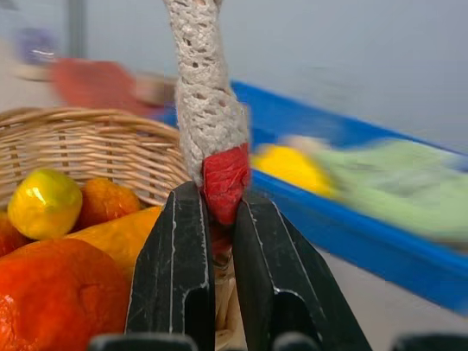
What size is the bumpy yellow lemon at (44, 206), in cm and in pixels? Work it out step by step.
True size ≈ 4.0 cm
Edges: (29, 238), (62, 173)
Size in the image = sqrt((62 - 29)^2 + (238 - 173)^2) = 73 px
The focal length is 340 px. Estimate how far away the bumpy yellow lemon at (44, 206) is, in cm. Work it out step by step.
Distance from the camera = focal length * true size / size in the image = 340 * 4.0 / 73 = 18.6 cm
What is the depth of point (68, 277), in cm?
11.8
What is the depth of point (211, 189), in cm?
8.6
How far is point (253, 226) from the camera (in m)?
0.07
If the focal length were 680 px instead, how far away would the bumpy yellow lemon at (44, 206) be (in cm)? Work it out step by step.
Distance from the camera = focal length * true size / size in the image = 680 * 4.0 / 73 = 37.3 cm
